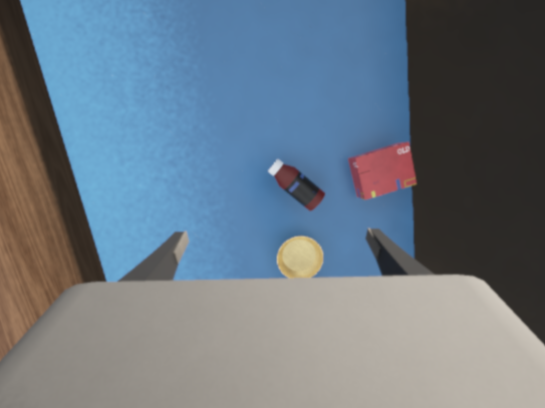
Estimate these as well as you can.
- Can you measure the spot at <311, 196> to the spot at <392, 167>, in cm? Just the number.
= 15.8
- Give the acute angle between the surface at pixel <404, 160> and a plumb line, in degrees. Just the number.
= 90
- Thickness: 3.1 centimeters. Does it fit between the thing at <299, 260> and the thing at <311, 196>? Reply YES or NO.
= YES.
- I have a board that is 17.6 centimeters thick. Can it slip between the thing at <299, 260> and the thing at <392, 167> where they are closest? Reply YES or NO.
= NO.
